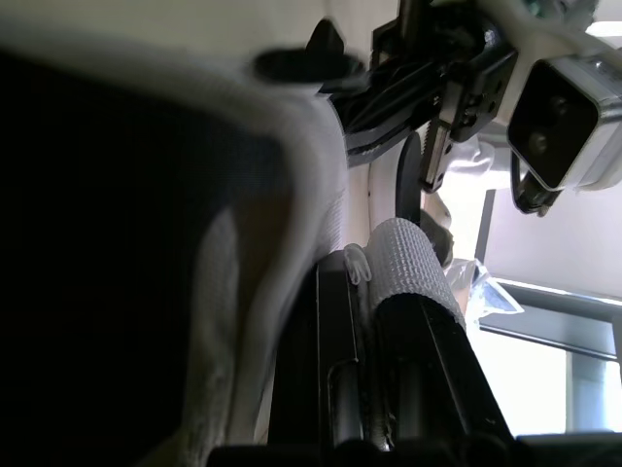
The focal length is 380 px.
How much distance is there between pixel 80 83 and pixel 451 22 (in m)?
0.141

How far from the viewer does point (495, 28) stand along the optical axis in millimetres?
155

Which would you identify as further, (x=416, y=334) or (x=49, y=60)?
(x=49, y=60)

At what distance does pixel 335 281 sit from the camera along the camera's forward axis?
0.225ft

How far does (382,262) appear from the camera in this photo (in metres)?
0.075

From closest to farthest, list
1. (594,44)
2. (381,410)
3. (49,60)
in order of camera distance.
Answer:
(381,410), (49,60), (594,44)

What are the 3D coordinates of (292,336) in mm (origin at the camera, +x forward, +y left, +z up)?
(63, 4, -17)

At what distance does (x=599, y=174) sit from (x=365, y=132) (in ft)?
0.310

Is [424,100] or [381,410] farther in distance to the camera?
[424,100]

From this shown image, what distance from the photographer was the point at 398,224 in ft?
0.297

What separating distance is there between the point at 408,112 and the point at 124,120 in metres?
0.117

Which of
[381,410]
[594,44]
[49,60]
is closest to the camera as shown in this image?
[381,410]

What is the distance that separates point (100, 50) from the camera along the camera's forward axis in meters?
0.087

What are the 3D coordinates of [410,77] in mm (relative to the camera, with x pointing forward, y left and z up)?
(155, -39, 65)

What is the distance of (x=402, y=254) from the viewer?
0.249 feet

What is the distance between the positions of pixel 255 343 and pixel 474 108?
13.8 centimetres

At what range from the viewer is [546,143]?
147mm

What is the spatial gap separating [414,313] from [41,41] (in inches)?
3.69

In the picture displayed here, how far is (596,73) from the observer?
0.428 ft

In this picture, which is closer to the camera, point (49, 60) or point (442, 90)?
point (49, 60)

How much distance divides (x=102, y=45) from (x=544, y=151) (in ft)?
0.506

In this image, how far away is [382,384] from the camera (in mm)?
60

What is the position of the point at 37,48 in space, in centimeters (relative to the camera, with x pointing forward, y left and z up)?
(7.9, 5.9, 4.0)
